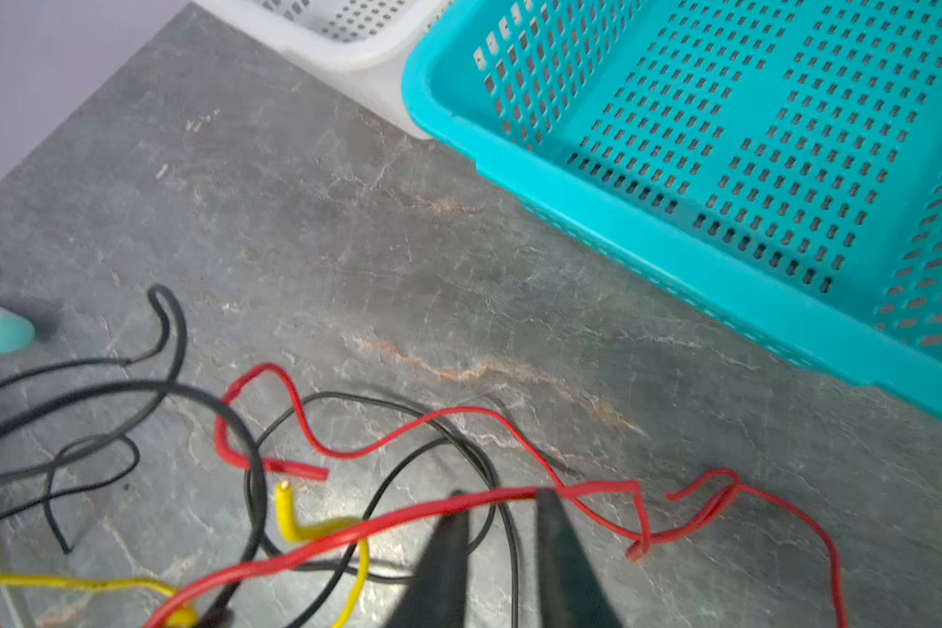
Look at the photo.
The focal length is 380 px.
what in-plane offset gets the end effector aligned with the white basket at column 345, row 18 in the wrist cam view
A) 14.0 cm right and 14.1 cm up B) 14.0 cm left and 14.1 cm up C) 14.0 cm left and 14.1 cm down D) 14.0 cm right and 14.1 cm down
B) 14.0 cm left and 14.1 cm up
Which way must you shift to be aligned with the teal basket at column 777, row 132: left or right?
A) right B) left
A) right
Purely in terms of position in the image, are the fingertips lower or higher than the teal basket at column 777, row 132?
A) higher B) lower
B) lower
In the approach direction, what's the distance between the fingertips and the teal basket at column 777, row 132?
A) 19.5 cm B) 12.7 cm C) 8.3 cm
A) 19.5 cm
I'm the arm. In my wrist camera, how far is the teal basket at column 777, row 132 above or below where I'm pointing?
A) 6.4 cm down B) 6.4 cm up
B) 6.4 cm up
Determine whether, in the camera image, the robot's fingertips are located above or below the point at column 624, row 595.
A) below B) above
B) above
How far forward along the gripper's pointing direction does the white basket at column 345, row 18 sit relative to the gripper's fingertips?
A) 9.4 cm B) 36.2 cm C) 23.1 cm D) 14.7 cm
B) 36.2 cm
